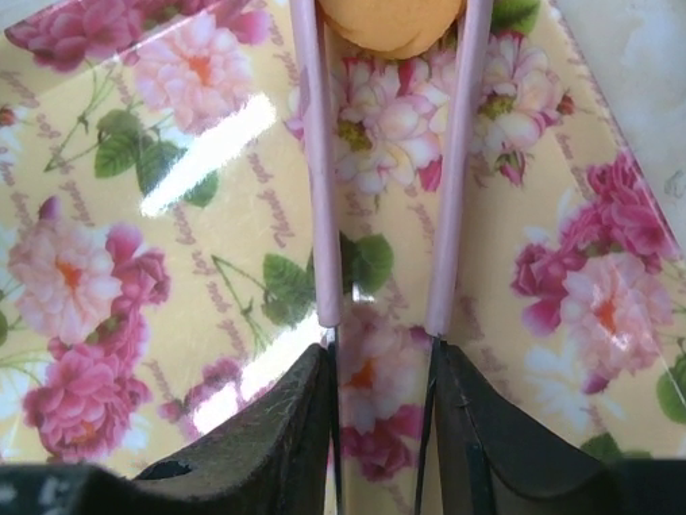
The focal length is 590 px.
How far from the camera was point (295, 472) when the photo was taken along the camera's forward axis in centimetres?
7.3

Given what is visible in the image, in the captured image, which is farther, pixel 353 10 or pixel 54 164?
pixel 54 164

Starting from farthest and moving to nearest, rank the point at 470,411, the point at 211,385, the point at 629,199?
the point at 211,385, the point at 629,199, the point at 470,411

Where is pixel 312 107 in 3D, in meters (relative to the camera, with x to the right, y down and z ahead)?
(-0.007, -0.035, 0.138)

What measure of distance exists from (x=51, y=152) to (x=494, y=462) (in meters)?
0.149

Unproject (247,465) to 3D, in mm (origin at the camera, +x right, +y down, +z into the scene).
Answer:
(-12, 26, 74)

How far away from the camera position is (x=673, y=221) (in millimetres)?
148

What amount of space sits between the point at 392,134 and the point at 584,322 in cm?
7.2

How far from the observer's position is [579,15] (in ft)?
0.499

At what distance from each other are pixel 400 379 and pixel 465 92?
0.074 metres

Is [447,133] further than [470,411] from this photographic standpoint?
Yes

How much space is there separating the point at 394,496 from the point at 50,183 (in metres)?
0.126

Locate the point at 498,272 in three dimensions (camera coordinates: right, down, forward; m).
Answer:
(0.042, 0.004, 0.152)

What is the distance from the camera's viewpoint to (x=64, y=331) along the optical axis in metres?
0.166

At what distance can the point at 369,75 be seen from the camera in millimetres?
158

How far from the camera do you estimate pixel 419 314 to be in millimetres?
154

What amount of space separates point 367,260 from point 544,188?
5.1 cm

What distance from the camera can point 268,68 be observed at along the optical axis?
162 millimetres

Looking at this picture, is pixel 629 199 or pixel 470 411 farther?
pixel 629 199

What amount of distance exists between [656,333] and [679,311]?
0.037ft

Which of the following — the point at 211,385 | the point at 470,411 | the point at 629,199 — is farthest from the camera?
the point at 211,385

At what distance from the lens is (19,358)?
0.168 m

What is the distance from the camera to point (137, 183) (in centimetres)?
16.6
